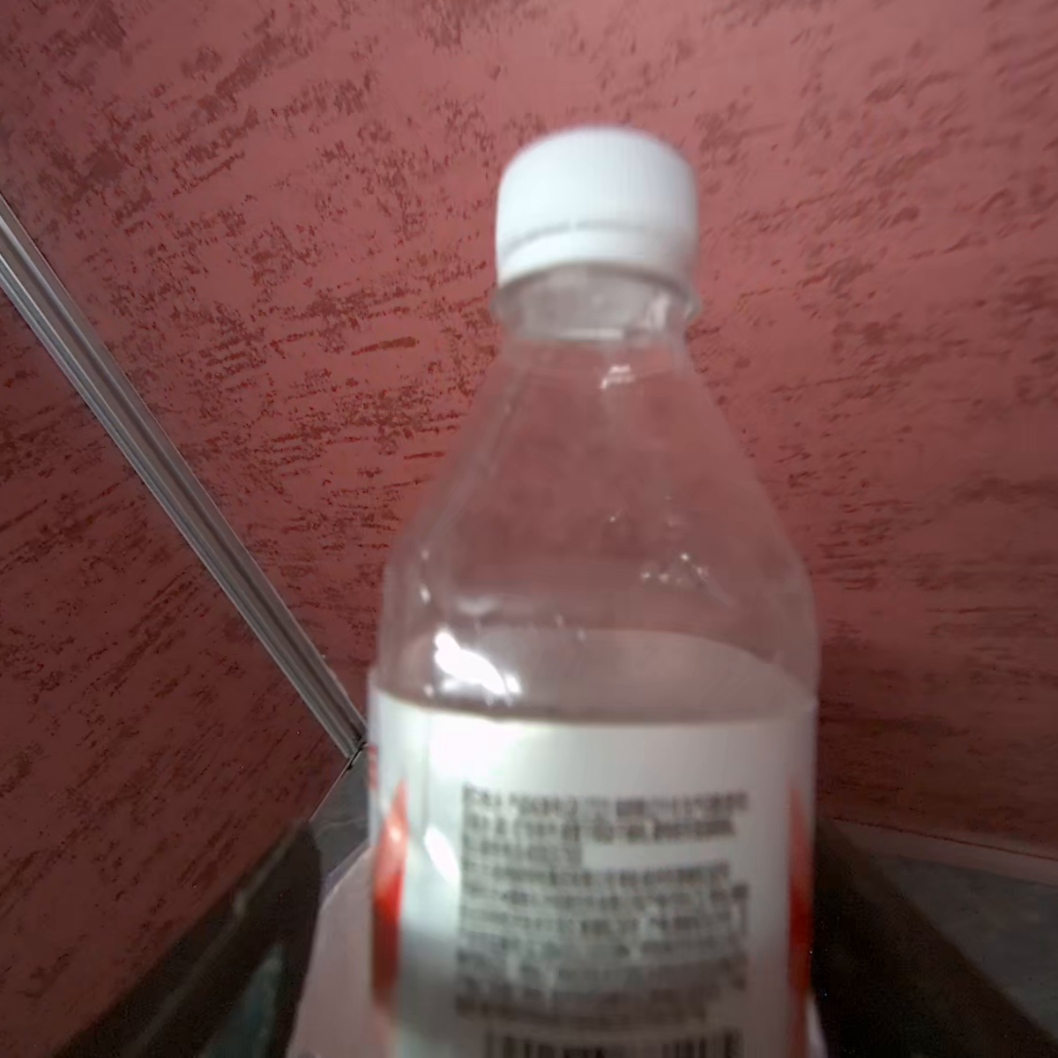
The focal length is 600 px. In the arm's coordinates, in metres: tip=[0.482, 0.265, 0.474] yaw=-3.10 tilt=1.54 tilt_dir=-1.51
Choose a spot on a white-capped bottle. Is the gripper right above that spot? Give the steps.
White-capped bottle: at (515, 960)
Spot straight below the gripper: (542, 853)
Gap right in the picture ≈ 0.002 m
Gap up in the picture ≈ -0.021 m
Picture right, in the arm's axes = (cos(yaw), sin(yaw)) = (cos(-3.10), sin(-3.10)) = (-0.999, -0.042)
Picture up, in the arm's axes = (-sin(yaw), cos(yaw)) = (0.042, -0.999)
Move = gap right · picture right + gap up · picture up = 0.002 · (-0.999, -0.042) + (-0.021) · (0.042, -0.999) = (-0.003, 0.021) m
New position = tip + move = (0.482, 0.265) + (-0.003, 0.021) = (0.479, 0.286) m
Distance to move = √((-0.003)² + 0.021²) = 0.021 m
Lined up (within 0.02 m)? 0.021 ≥ 0.02, so no
